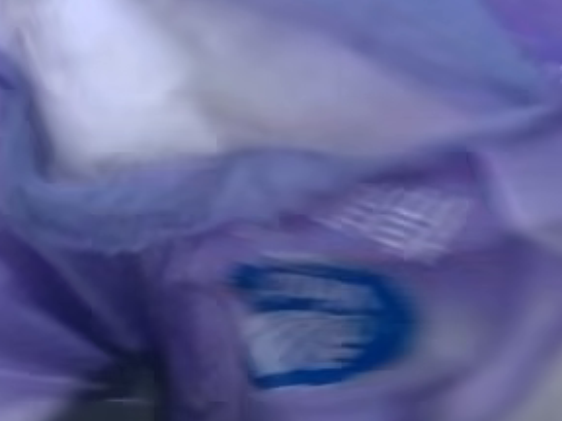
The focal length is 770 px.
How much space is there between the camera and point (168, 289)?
0.297 feet

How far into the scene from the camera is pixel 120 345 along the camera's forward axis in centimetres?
9.5

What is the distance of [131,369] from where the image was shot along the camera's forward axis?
8.9cm

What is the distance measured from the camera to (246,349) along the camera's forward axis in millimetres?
87

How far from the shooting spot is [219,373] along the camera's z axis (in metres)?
0.087
